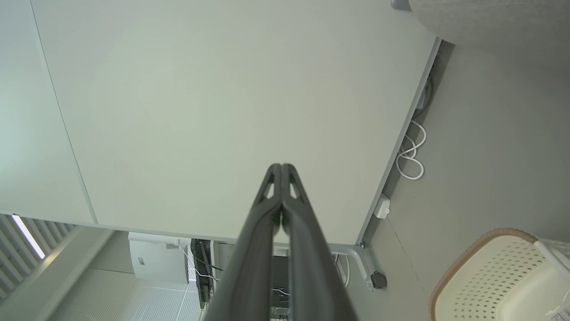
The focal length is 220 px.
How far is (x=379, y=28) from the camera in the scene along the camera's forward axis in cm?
60.0

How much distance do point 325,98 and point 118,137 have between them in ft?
2.370

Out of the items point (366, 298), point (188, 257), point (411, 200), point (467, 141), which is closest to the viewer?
point (467, 141)

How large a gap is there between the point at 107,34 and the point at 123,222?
752mm

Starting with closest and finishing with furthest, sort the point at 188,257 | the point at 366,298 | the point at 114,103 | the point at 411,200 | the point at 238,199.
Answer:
the point at 114,103, the point at 411,200, the point at 238,199, the point at 366,298, the point at 188,257

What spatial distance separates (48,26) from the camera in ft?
1.859

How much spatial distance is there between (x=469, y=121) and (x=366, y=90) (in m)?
0.289

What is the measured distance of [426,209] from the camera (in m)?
0.693

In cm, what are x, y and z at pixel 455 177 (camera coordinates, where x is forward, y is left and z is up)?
(59.9, -48.4, -5.4)

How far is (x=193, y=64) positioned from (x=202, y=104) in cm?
12.0

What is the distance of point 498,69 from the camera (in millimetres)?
495

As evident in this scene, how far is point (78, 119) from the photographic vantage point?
0.708 metres

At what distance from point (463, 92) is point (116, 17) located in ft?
3.237

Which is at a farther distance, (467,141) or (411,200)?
(411,200)

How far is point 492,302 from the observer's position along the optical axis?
1.371 feet

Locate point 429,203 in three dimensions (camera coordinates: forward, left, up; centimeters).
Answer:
(68.5, -46.7, -14.4)

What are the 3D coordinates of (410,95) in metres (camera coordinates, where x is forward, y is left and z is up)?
(0.689, -0.408, 0.203)

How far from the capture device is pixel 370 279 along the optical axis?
2.892 ft

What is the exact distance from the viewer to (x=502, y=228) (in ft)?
1.039

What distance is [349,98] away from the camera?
0.693 m

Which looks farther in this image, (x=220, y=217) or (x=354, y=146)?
(x=220, y=217)

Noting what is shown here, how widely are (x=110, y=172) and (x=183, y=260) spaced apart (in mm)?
621

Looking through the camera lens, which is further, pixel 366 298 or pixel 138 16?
pixel 366 298
